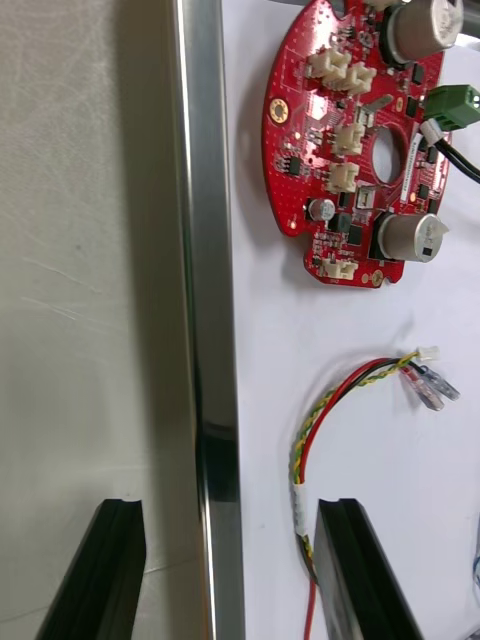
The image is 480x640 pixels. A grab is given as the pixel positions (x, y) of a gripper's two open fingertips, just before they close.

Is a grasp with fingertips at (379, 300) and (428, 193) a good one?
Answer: Yes

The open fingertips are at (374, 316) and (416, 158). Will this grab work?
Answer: Yes

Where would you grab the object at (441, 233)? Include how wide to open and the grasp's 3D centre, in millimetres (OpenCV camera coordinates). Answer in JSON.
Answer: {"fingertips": [[391, 290], [400, 182]], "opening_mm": 38, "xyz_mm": [59, -30, 141]}

